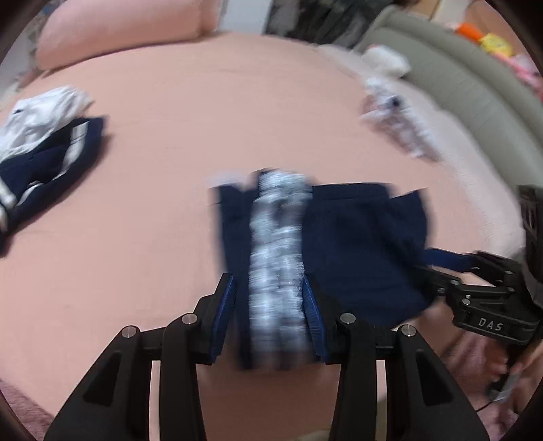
<question>Which is farther out, the spot at (227, 154) or the spot at (88, 240)?</question>
<answer>The spot at (227, 154).</answer>
<question>I need to know: is the spot at (133, 286) nearer the camera than the spot at (371, 123) is?</question>
<answer>Yes.</answer>
<question>Compute the depth of the spot at (398, 107) in camera coordinates. In cm, please.</question>
<answer>29.7 centimeters.</answer>
<question>Depth of the spot at (324, 113) from the viewer, in cm?</question>
<answer>36.2 centimeters.</answer>
